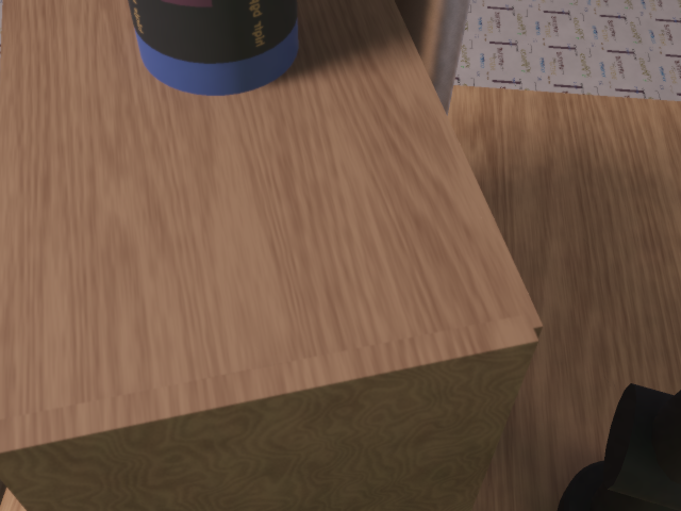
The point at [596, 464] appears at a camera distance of 71.2 cm.
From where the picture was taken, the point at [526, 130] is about 103.4 cm away.
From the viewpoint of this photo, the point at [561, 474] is 74.2 cm away.
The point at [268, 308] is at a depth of 24.0 cm.
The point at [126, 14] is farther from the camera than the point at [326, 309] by 8.8 cm.
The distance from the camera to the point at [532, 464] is 74.8 cm.
